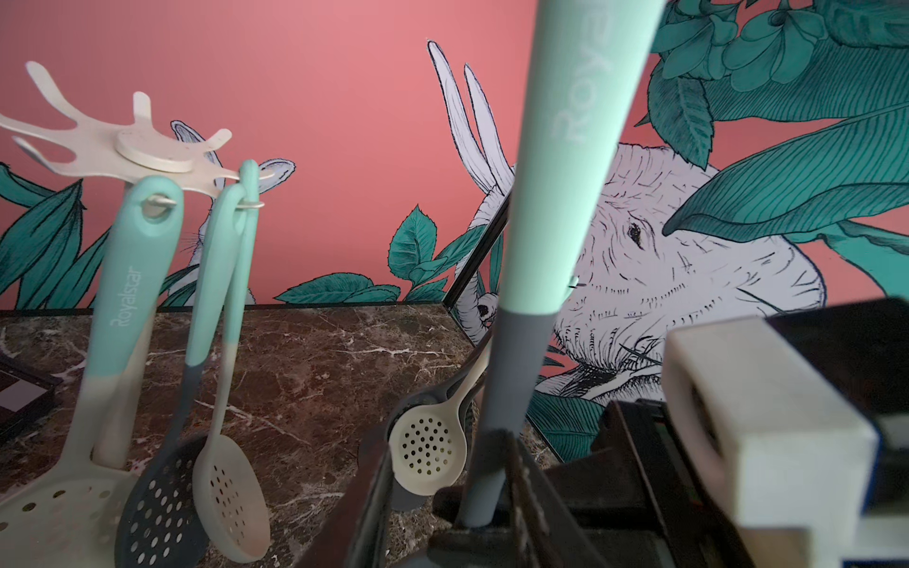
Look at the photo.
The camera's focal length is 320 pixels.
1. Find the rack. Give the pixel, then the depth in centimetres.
[155, 157], 13cm
